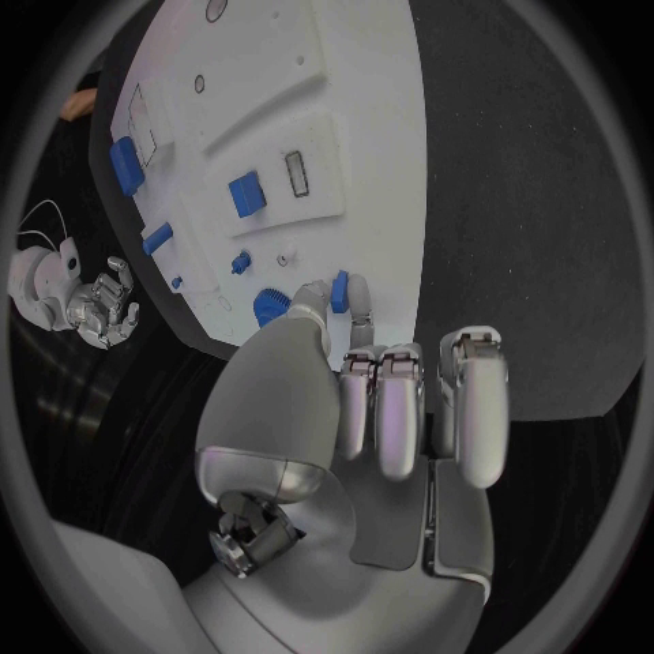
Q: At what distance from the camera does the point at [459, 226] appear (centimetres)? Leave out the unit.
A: 9.7
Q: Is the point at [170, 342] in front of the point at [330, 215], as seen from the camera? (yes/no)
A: No
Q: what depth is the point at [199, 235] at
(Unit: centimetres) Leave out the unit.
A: 16.1
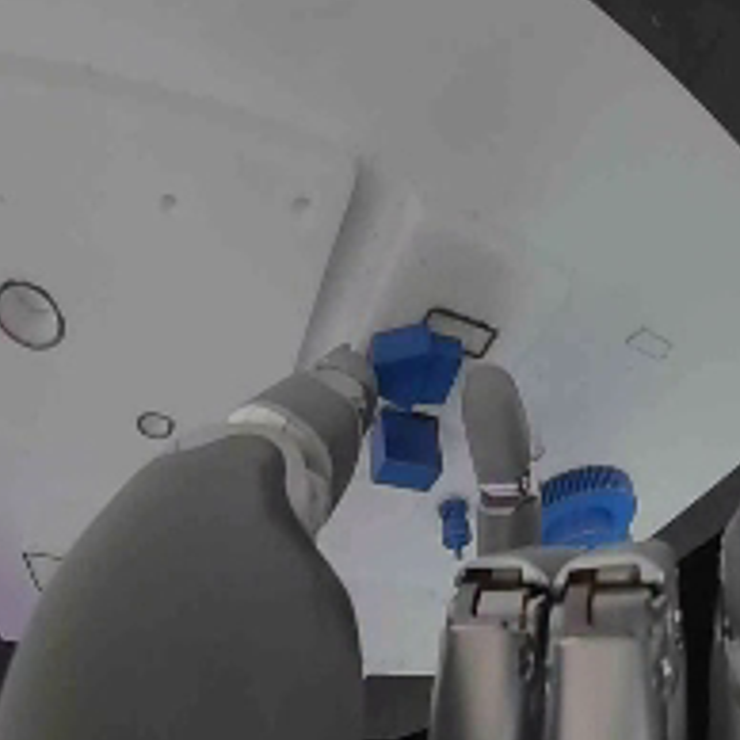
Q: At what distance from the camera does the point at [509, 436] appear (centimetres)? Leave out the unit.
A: 12.1
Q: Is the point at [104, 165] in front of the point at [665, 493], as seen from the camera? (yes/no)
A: Yes
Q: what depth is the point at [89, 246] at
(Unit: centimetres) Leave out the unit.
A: 12.1
